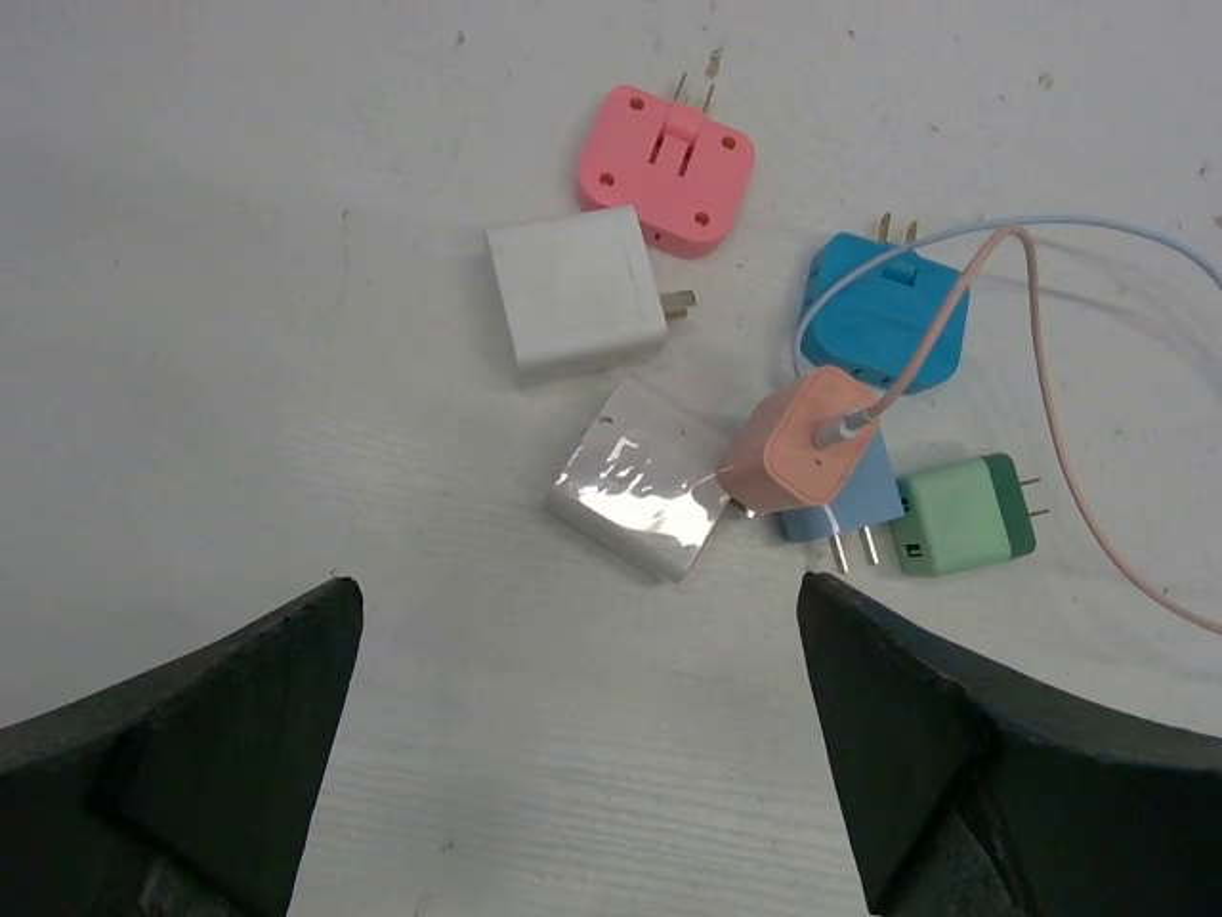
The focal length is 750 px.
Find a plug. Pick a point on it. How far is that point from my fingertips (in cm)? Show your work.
Where the fingertips would meet: at (582, 588), depth ≈ 14.8 cm
Plug: at (659, 157), depth ≈ 29.0 cm
Forward = object depth - fingertip depth = 29.0 - 14.8 = 14.2 cm
Right of the fingertips ≈ 2.2 cm
Down from the fingertips ≈ -14.5 cm
Straight-line distance = sqrt(forward^2 + right^2 + down^2) = sqrt(14.2^2 + 2.2^2 + (-14.5)^2) = 20.4 cm
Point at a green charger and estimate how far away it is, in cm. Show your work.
Position in the image: (965, 520)
Edges: (891, 532), (1025, 501)
Apparent size = sqrt((1025 - 891)^2 + (532 - 501)^2) = 138 px
Real size ≈ 5.0 cm
Depth = focal length * real size / apparent size = 750 * 5.0 / 138 = 27.2 cm
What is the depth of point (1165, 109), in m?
0.356
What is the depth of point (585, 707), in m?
0.269
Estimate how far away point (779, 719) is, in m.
0.280
